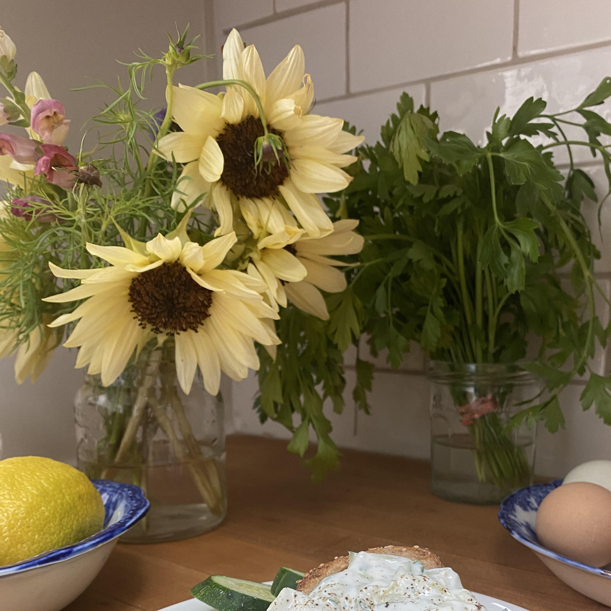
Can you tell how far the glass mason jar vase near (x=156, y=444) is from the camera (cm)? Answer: About 62.4 cm from the camera.
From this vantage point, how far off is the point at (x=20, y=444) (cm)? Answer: About 76.5 cm from the camera.
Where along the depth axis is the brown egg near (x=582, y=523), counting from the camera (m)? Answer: 0.540 m, roughly.
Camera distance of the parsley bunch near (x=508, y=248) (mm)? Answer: 639 mm.
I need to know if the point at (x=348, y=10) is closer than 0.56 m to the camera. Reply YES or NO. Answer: NO
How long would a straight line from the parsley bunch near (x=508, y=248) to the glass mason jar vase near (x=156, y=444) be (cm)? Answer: Around 24.6 cm, point to point.
